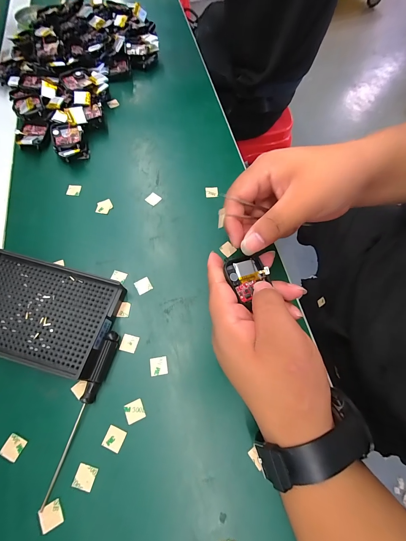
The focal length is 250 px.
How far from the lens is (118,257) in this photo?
0.271 metres

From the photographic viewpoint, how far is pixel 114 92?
0.386 meters

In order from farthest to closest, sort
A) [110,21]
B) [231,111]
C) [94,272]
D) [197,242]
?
[231,111]
[110,21]
[197,242]
[94,272]

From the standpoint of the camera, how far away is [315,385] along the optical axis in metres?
0.147

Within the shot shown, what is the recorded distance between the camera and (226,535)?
0.181 m

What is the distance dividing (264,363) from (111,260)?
0.631 ft

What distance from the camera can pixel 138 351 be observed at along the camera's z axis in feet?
0.759

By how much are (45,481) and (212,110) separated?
470 millimetres

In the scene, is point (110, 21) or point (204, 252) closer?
point (204, 252)

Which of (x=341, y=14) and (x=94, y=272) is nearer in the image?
(x=94, y=272)

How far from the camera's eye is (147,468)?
196 millimetres

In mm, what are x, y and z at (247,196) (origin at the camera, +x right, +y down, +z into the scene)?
(38, -63, 211)

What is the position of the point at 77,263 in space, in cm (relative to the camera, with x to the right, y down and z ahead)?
(-13.7, -0.8, 26.6)

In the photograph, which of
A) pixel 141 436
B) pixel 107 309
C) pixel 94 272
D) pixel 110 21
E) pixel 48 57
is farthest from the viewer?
pixel 110 21

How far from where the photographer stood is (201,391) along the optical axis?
22.1 cm

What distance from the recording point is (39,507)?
18.6 cm

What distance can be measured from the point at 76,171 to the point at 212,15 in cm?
59.8

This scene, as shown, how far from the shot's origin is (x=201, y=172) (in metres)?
0.324

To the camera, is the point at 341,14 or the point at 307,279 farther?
the point at 341,14

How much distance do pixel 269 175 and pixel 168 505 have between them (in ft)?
0.893

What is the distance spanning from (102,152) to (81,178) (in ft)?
0.167

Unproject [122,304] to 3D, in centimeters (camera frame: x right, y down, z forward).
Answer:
(-8.2, 3.4, 24.9)

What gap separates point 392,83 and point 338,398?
7.224 feet
